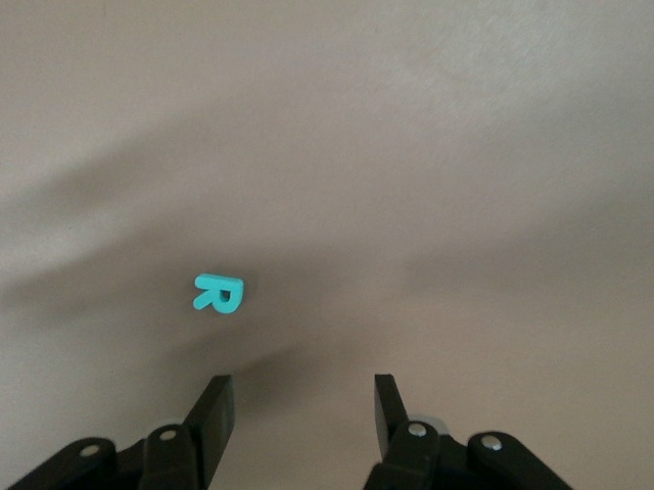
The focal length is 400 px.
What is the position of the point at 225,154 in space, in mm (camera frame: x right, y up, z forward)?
(-73, 64, 276)

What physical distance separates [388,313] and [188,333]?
153mm

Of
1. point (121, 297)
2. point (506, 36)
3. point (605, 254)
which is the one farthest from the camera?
point (121, 297)

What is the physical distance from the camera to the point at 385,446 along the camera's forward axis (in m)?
0.129

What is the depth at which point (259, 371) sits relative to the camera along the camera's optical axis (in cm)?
30.6

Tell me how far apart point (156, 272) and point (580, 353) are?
32.2 centimetres

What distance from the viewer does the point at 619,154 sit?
263 mm

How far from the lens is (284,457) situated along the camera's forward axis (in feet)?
1.052

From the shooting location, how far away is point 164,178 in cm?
28.1

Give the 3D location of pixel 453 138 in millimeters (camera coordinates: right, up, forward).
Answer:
(84, 73, 267)

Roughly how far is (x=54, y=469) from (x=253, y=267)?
0.649 feet

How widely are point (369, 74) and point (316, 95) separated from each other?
3.8cm

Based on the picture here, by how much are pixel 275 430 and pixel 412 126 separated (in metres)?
0.255

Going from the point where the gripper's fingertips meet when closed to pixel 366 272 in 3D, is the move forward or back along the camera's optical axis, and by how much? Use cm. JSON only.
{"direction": "forward", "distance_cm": 12.3}

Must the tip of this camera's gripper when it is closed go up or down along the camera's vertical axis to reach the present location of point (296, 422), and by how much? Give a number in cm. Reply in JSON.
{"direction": "down", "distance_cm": 8.0}

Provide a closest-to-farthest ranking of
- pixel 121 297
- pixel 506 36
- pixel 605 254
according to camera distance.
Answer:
pixel 506 36, pixel 605 254, pixel 121 297

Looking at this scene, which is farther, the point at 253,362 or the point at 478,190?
the point at 253,362

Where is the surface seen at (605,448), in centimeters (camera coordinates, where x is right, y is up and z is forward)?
(21.5, -15.8, 30.5)

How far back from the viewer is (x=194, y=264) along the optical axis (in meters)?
0.292

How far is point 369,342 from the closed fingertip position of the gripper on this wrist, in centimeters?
14.0

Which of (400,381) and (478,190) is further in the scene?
(400,381)

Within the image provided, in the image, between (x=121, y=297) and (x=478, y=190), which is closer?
(x=478, y=190)

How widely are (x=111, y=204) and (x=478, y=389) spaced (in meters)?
0.307

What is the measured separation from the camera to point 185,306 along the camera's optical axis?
0.980 ft

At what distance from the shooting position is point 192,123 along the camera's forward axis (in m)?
0.273

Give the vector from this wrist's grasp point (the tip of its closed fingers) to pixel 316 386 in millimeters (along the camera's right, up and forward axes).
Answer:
(1, -49, 143)

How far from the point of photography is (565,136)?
26.3 cm
